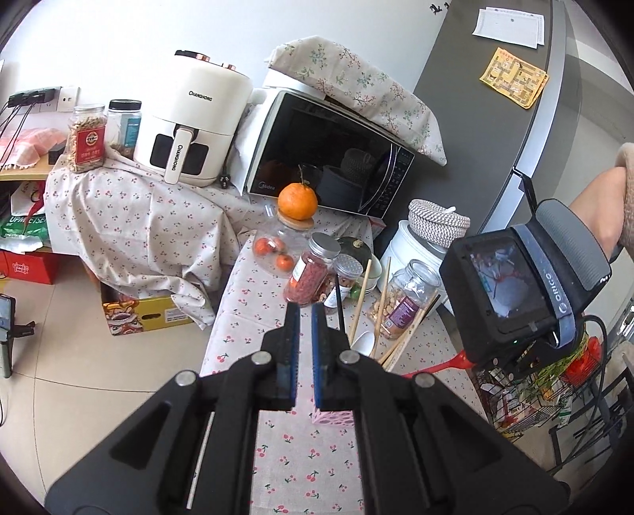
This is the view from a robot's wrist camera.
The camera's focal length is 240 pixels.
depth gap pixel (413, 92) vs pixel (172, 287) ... 27.3 centimetres.
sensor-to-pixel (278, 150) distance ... 49.3 centimetres.
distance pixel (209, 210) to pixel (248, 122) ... 23.1 centimetres.
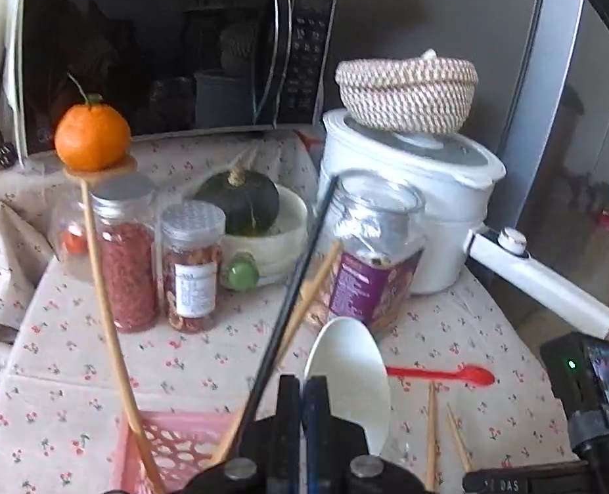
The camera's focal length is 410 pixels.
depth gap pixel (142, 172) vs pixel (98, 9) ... 18.3 centimetres.
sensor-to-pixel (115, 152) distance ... 38.3 centimetres.
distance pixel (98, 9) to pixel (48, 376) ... 40.9 centimetres.
